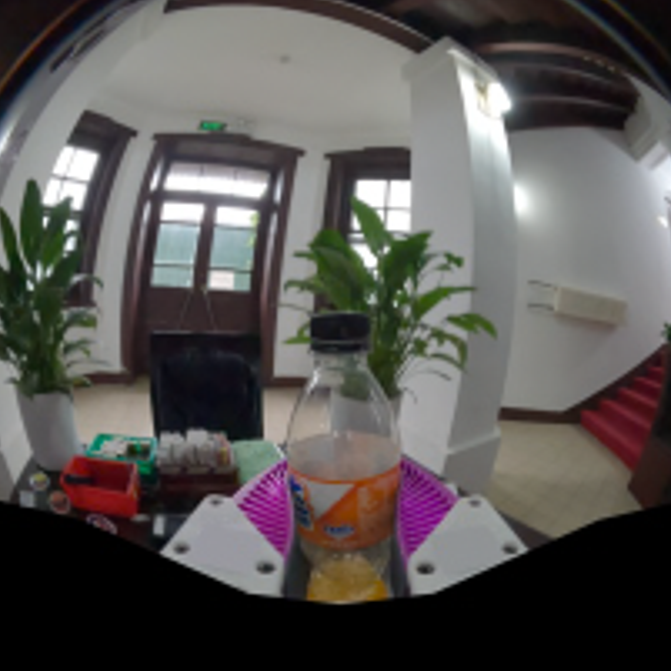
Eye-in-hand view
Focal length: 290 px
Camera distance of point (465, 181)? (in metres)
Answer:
0.92 meters
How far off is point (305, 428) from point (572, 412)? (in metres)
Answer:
3.58 meters
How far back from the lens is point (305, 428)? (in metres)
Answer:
0.11 meters
